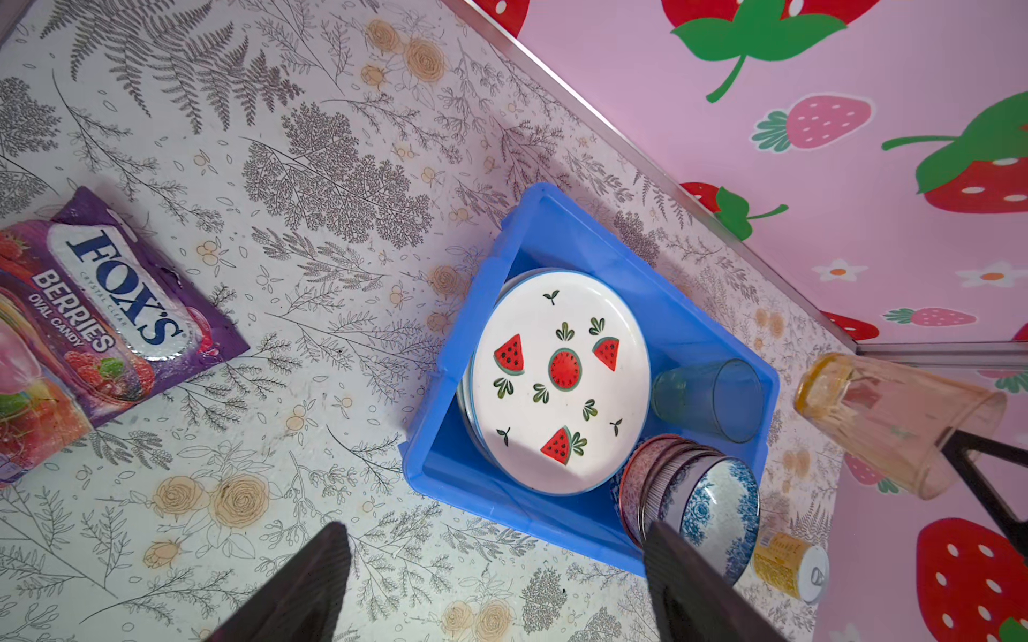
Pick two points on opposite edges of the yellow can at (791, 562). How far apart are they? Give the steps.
Real span: about 7.0 cm
Edge pixels: (782, 590), (800, 540)
Span in pixels = sqrt((800 - 782)^2 + (590 - 540)^2) = 53 px
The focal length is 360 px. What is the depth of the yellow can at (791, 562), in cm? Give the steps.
Depth = focal length * real span / span in pixels = 360 * 7.0 / 53 = 47.5 cm
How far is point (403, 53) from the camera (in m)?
0.350
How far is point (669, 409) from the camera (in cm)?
43.0
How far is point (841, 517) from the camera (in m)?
0.669
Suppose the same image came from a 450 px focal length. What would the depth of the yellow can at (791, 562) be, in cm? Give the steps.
Depth = focal length * real span / span in pixels = 450 * 7.0 / 53 = 59.4 cm
